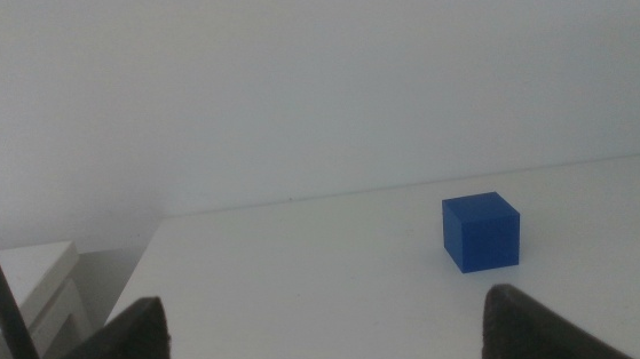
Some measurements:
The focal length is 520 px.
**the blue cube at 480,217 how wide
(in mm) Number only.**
63

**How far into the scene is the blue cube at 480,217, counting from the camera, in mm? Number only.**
424

